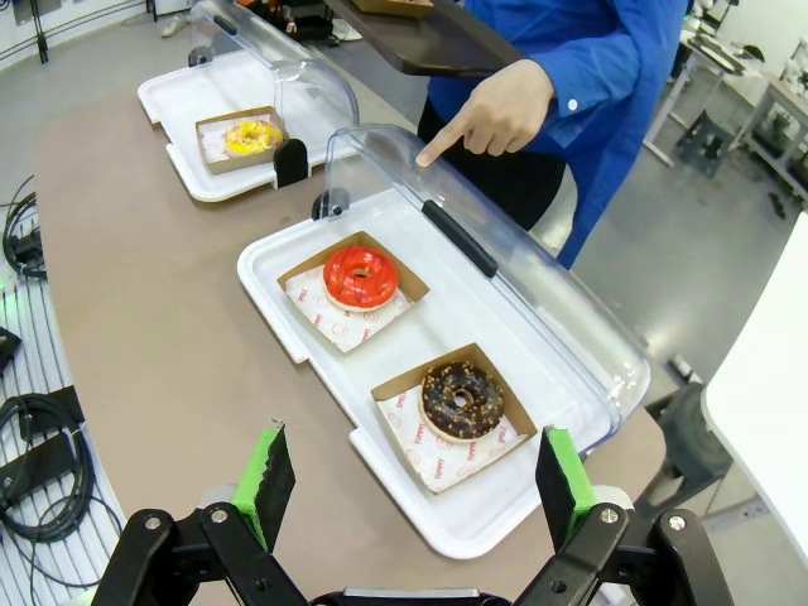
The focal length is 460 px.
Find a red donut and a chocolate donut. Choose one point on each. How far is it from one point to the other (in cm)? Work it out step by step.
Red donut: at (360, 277), depth ≈ 55.6 cm
Chocolate donut: at (450, 384), depth ≈ 49.0 cm
Difference in the image plane ≈ 15.9 cm
Depth difference = 55.6 − 49.0 = 6.6 cm
Distance = √(difference in the image plane² + depth difference²) = √(15.9² + 6.6²) = 17.2 cm
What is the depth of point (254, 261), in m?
0.554
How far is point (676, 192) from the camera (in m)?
2.563
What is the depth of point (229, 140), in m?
0.669
